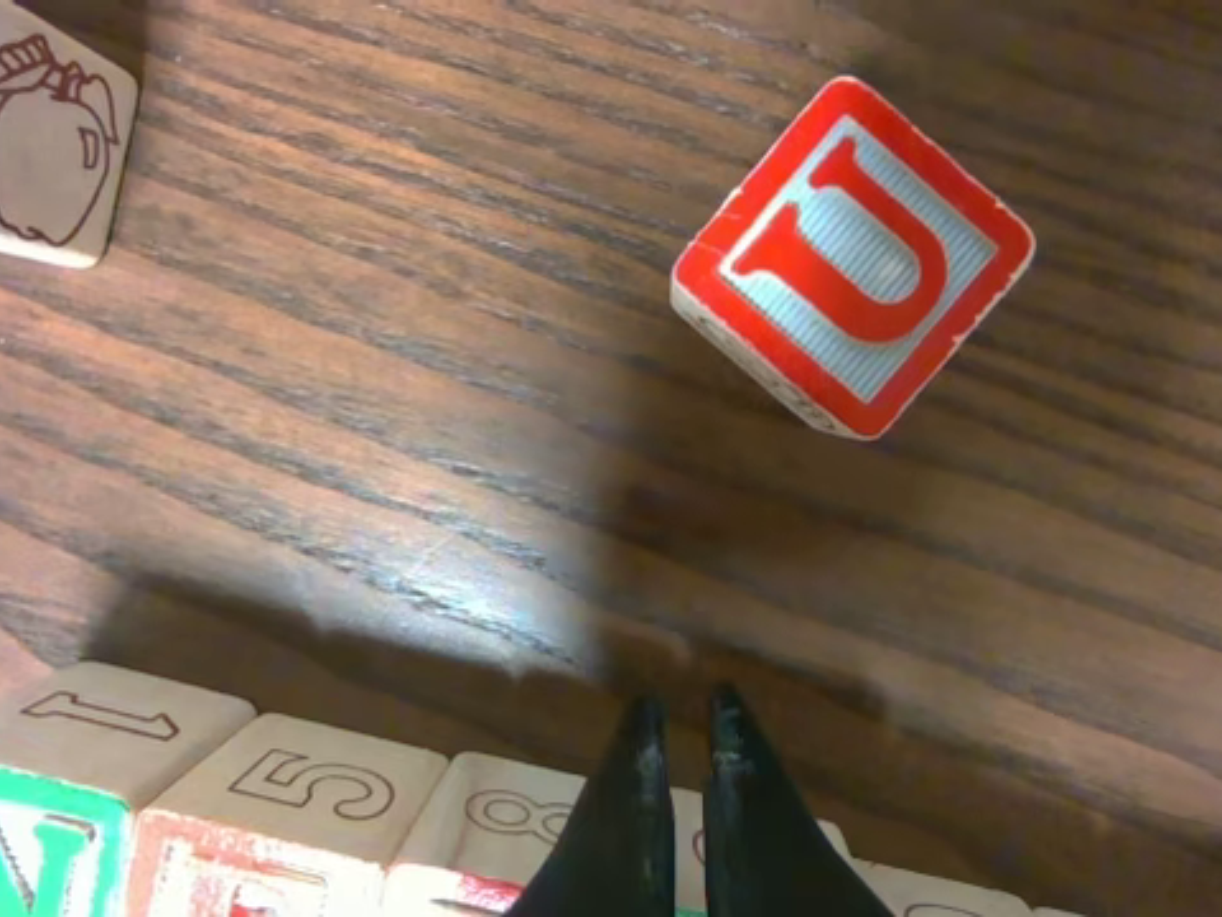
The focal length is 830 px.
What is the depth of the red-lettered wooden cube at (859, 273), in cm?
9.2
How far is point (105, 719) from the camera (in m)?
0.11
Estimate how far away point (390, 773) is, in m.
0.12
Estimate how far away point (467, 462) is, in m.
0.12
